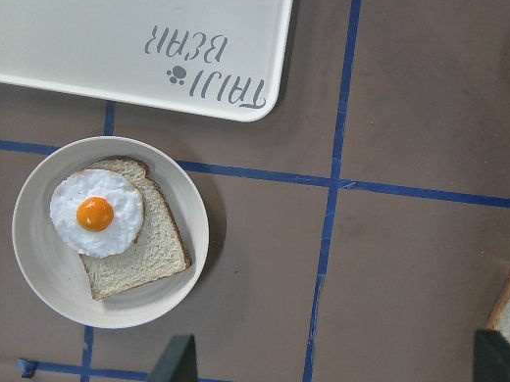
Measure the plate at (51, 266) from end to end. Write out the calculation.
Real span ≈ 19.8 cm
Edge pixels: (13, 232), (208, 232)
Span in the image = 208 - 13 = 195 px
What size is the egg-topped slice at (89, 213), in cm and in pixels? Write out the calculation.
Real span ≈ 9.3 cm
Edge pixels: (50, 213), (142, 213)
Span in the image = 142 - 50 = 92 px
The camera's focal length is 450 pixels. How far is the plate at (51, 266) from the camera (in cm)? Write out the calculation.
Distance = focal length · real span / span in the image = 450 · 19.8 / 195 = 45.7 cm
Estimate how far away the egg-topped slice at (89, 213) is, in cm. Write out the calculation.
Distance = focal length · real span / span in the image = 450 · 9.3 / 92 = 45.5 cm
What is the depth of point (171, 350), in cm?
13.4
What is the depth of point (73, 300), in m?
0.480
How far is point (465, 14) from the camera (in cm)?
48.4
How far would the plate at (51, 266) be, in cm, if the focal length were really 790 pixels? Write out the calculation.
Distance = focal length · real span / span in the image = 790 · 19.8 / 195 = 80.2 cm
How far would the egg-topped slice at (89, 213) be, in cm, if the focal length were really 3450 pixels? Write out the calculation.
Distance = focal length · real span / span in the image = 3450 · 9.3 / 92 = 348.8 cm
